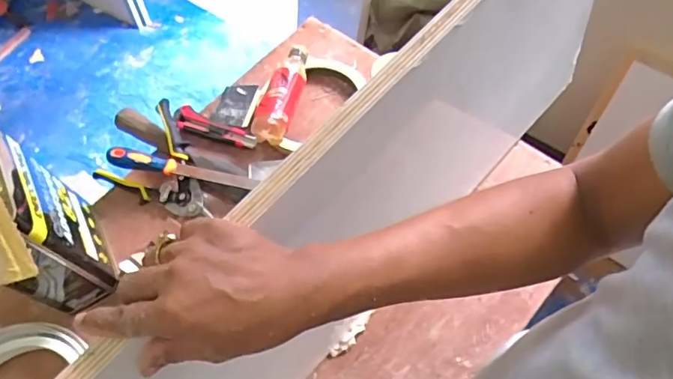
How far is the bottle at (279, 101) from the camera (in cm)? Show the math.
Opposite edges: (301, 46), (263, 141)
Actual span parallel to the image plane ≈ 16.8 cm
Span in the image = √((301 − 263)² + (141 − 46)²) = 102 px
Focal length ≈ 530 px
Depth = focal length × actual span / span in the image = 530 × 16.8 / 102 = 87.3 cm
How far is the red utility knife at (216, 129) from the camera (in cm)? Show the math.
Opposite edges: (174, 114), (257, 139)
Actual span parallel to the image plane ≈ 14.2 cm
Span in the image = √((257 − 174)² + (139 − 114)²) = 87 px
Depth = focal length × actual span / span in the image = 530 × 14.2 / 87 = 86.5 cm
